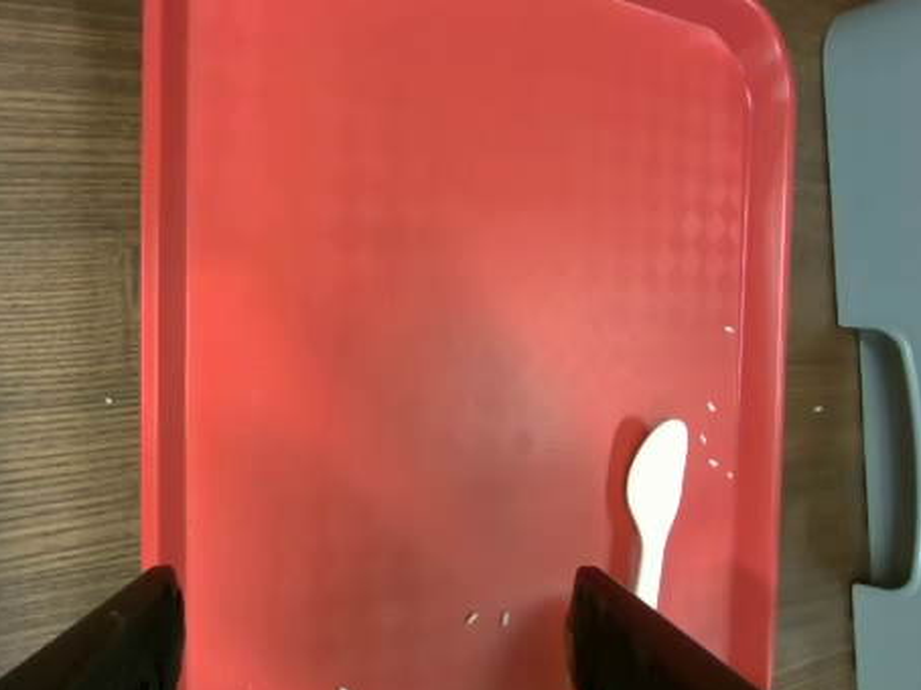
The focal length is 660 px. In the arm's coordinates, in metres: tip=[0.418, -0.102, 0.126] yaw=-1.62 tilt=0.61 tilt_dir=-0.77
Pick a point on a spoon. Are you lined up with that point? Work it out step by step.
Spoon: at (654, 490)
Going straight down, the gripper lands at: (209, 463)
Error right in the image ~ 0.194 m
Error up in the image ~ -0.022 m
Image right, in the arm's axes = (cos(yaw), sin(yaw)) = (cos(-1.62), sin(-1.62)) = (-0.049, -0.999)
Image up, in the arm's axes = (-sin(yaw), cos(yaw)) = (0.999, -0.049)
Move = error right * image right + error up * image up = 0.194 * (-0.049, -0.999) + (-0.022) * (0.999, -0.049) = (-0.031, -0.193) m
Target = tip + move = (0.418, -0.102) + (-0.031, -0.193) = (0.387, -0.295) m
Distance to move = sqrt((-0.031)**2 + (-0.193)**2) = 0.195 m
Lined up (within 0.02 m)? 0.195 >= 0.02, so no
